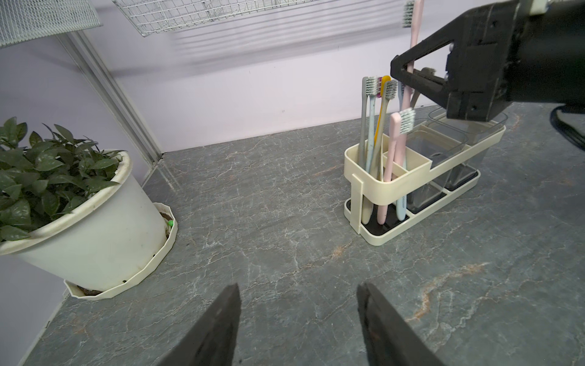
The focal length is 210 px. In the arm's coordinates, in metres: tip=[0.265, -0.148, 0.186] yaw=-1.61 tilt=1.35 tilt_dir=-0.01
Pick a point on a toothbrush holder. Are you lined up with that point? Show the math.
Toothbrush holder: pixel (395, 187)
Going straight down, the gripper lands: below the picture
Offset right in the picture ≈ 0.108 m
Offset up in the picture ≈ 0.136 m
Picture right, in the arm's axes = (cos(yaw), sin(yaw)) = (cos(-1.61), sin(-1.61)) = (-0.039, -0.999)
Picture up, in the arm's axes = (-sin(yaw), cos(yaw)) = (0.999, -0.039)
Move = offset right × picture right + offset up × picture up = 0.108 × (-0.039, -0.999) + 0.136 × (0.999, -0.039) = (0.132, -0.113) m
New position = tip + move = (0.265, -0.148) + (0.132, -0.113) = (0.397, -0.261) m
Length of the move = √(0.132² + (-0.113)²) = 0.174 m
Lined up (within 0.02 m)? 0.174 ≥ 0.02, so no
